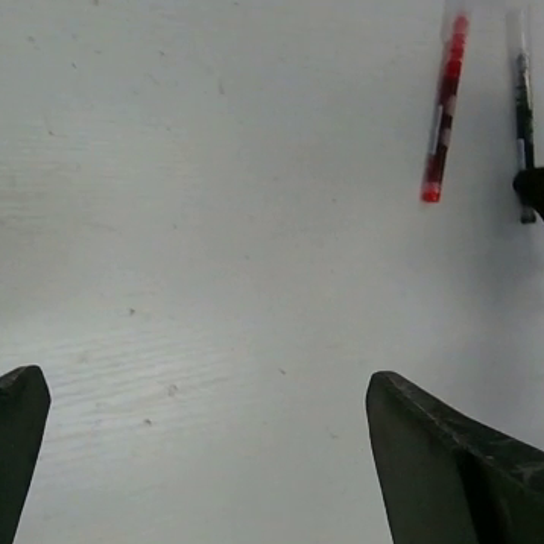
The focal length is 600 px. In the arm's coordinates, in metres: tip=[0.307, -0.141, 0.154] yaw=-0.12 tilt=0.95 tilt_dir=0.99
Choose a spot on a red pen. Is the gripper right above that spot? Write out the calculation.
Red pen: pixel (455, 50)
Going straight down, the gripper lands at: (53, 336)
Error right in the picture ≈ 0.239 m
Error up in the picture ≈ 0.164 m
Picture right, in the arm's axes = (cos(yaw), sin(yaw)) = (cos(-0.12), sin(-0.12)) = (0.993, -0.120)
Picture up, in the arm's axes = (-sin(yaw), cos(yaw)) = (0.120, 0.993)
Move = error right * picture right + error up * picture up = 0.239 * (0.993, -0.120) + 0.164 * (0.120, 0.993) = (0.257, 0.134) m
Goal = tip + move = (0.307, -0.141) + (0.257, 0.134) = (0.564, -0.007) m
Distance to move = sqrt(0.257^2 + 0.134^2) = 0.290 m
Lined up (within 0.02 m)? 0.290 >= 0.02, so no
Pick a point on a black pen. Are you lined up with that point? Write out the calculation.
Black pen: pixel (518, 52)
Going straight down, the gripper lands at: (53, 336)
Error right in the picture ≈ 0.306 m
Error up in the picture ≈ 0.177 m
Picture right, in the arm's axes = (cos(yaw), sin(yaw)) = (cos(-0.12), sin(-0.12)) = (0.993, -0.120)
Picture up, in the arm's axes = (-sin(yaw), cos(yaw)) = (0.120, 0.993)
Move = error right * picture right + error up * picture up = 0.306 * (0.993, -0.120) + 0.177 * (0.120, 0.993) = (0.325, 0.139) m
Goal = tip + move = (0.307, -0.141) + (0.325, 0.139) = (0.632, -0.002) m
Distance to move = sqrt(0.325^2 + 0.139^2) = 0.353 m
Lined up (within 0.02 m)? 0.353 >= 0.02, so no
